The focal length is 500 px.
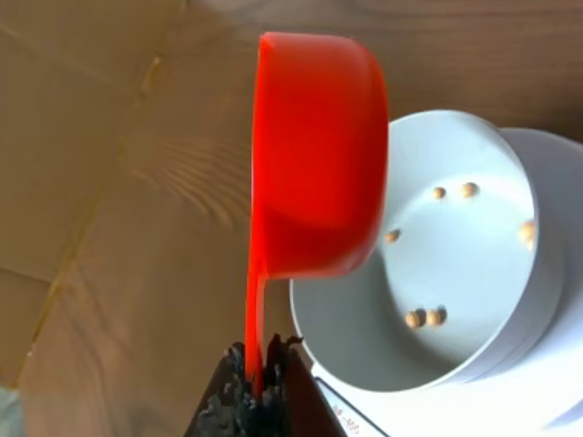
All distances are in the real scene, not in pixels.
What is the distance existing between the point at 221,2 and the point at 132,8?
0.704ft

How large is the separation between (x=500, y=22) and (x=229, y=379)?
0.312 meters

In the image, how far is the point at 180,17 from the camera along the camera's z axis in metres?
0.898

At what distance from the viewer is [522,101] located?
0.289 metres

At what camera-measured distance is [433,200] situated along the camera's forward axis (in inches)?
9.87

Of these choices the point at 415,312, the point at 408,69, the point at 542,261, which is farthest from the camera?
the point at 408,69

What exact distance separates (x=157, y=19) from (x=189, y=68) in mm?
212

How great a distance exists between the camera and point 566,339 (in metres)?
0.190

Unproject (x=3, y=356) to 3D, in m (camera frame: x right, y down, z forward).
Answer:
(-0.535, 0.257, 0.878)

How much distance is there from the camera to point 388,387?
197 mm

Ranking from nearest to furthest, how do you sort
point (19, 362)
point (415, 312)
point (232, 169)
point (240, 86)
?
point (415, 312) < point (232, 169) < point (240, 86) < point (19, 362)

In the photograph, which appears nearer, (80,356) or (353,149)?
(353,149)

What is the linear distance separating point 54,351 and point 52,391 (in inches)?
3.16

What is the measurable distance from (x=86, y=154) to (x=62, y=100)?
102 millimetres

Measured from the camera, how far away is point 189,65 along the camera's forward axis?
762 millimetres

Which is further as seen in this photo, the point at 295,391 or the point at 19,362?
the point at 19,362

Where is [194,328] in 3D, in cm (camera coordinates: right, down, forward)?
(-9.4, 10.5, 47.0)

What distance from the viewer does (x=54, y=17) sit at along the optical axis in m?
0.798

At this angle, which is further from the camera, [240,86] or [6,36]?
[6,36]

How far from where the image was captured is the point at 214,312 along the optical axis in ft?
1.489

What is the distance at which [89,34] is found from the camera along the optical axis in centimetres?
83.4

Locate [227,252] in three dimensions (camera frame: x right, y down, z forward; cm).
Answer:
(-6.2, 3.2, 47.3)

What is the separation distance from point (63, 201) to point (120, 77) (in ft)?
0.817
